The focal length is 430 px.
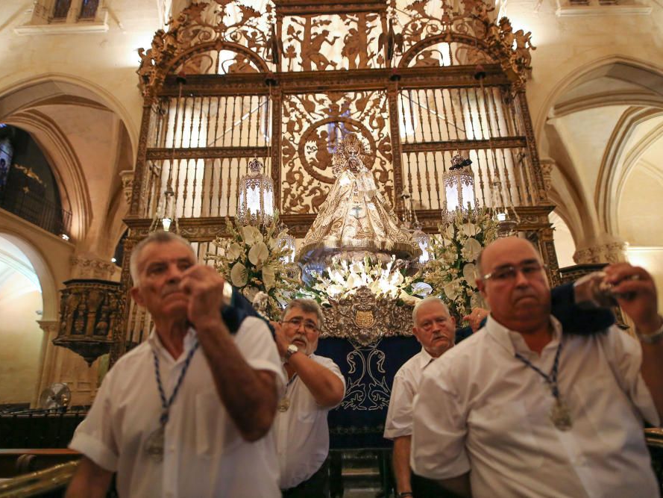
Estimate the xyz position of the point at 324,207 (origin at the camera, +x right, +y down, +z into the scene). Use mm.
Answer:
(-76, -439, 4477)

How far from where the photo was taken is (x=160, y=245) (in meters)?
1.23

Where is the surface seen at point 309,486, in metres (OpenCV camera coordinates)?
(-0.10, 1.10, 1.98)

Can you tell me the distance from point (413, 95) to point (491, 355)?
6.92 metres

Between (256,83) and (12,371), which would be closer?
(256,83)

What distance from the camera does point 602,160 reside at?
11.2m

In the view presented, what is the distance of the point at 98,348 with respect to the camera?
5.55 meters

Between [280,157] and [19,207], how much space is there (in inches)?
383

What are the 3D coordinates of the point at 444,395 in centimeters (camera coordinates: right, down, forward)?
(32, 41, 120)

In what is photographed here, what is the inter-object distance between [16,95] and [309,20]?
555 cm

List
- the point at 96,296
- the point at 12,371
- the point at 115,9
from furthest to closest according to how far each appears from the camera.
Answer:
the point at 12,371 → the point at 115,9 → the point at 96,296

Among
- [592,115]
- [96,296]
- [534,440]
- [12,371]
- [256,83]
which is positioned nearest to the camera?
[534,440]

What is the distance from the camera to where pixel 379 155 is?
6.51 m

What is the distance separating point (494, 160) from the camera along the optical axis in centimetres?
623

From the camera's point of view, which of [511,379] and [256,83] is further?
[256,83]

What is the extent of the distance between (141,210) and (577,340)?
6.00m

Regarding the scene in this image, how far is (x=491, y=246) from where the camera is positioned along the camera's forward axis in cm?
131

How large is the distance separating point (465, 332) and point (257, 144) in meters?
5.16

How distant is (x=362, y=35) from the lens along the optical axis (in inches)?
285

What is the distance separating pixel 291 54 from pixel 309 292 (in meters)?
5.12

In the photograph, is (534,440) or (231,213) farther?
(231,213)

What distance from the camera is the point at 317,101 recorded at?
6.96 metres

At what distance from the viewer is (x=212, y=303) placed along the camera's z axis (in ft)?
3.23
